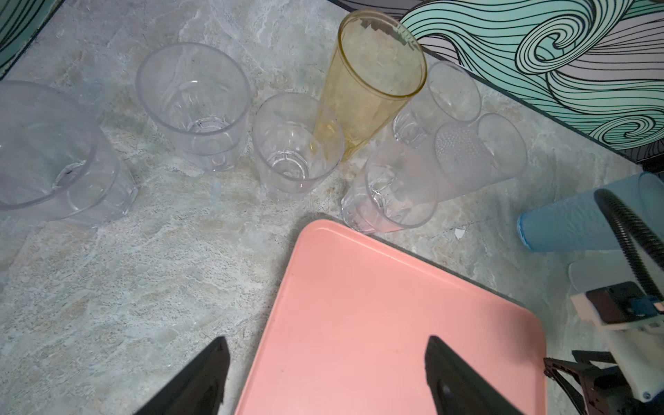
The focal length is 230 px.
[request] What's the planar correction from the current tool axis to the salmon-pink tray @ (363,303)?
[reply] Right: 4.3 centimetres, down: 13.0 centimetres.
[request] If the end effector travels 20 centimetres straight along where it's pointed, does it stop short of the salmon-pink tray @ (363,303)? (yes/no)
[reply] No.
